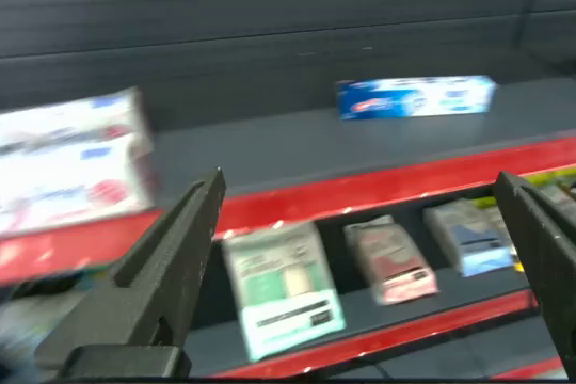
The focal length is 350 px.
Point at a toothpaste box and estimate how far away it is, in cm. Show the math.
Pixel: (413, 96)
Edges: (339, 100), (492, 93)
Size in the image = √((492 - 339)² + (100 - 93)²) = 153 px
Physical size ≈ 20.2 cm
Depth = focal length · physical size / size in the image = 350 · 20.2 / 153 = 46.2 cm
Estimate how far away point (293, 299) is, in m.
0.684
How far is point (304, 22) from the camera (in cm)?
57.8
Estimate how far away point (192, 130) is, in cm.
46.8
